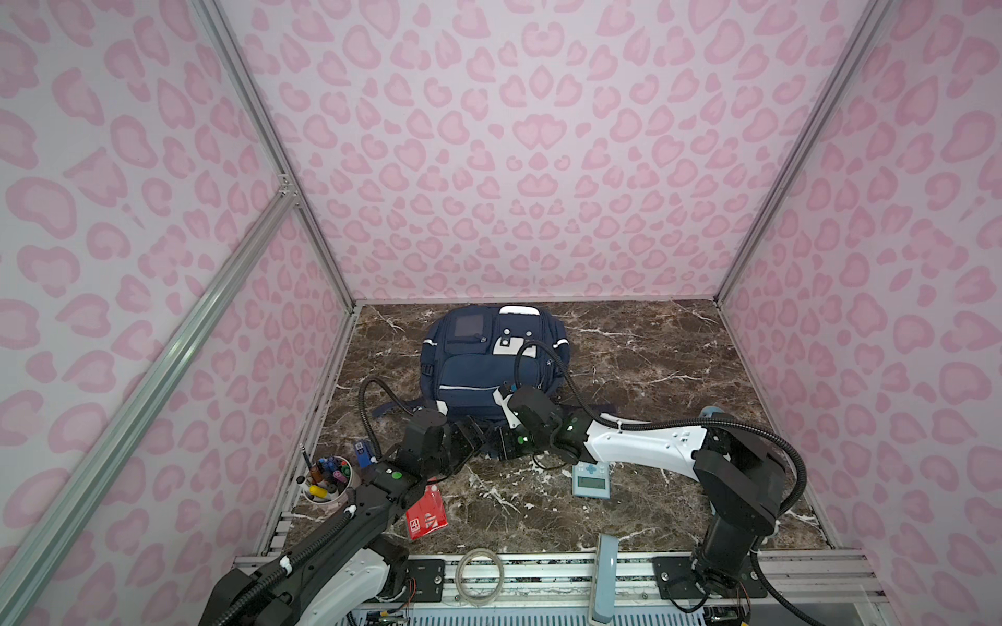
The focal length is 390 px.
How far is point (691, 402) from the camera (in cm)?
99.5
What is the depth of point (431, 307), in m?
1.223
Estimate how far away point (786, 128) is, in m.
0.877
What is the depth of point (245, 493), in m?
0.815
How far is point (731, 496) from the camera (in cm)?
45.5
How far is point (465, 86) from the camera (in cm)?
82.0
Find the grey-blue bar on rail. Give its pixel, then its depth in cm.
(608, 544), 75.6 cm
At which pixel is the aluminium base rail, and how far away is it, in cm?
(529, 578), 75.8 cm
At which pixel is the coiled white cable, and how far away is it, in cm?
(485, 551), 76.7 cm
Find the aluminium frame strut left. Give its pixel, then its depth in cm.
(185, 336), 63.9 cm
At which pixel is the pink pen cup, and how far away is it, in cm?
(323, 475), 74.4 cm
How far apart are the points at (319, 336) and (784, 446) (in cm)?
110.4
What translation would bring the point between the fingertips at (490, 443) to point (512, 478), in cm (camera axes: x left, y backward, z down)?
-4.8, -4.0, 8.9
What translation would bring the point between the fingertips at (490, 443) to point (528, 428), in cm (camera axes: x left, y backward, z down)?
-7.8, 15.2, -7.0
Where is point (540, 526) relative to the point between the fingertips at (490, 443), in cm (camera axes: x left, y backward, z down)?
-10.6, 2.7, 16.4
